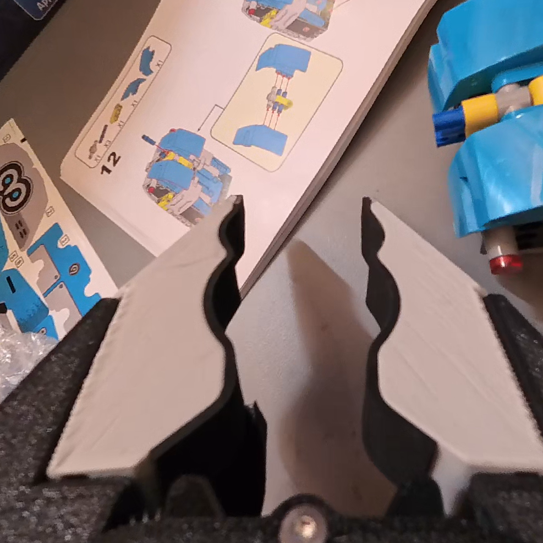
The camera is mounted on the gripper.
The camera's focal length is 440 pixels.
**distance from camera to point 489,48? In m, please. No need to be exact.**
0.11m

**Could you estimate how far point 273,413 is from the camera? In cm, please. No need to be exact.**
16cm

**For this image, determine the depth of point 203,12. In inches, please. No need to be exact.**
8in

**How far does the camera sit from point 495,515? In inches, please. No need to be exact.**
2in

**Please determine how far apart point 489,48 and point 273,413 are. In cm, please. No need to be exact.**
13cm

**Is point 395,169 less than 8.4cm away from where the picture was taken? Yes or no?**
no

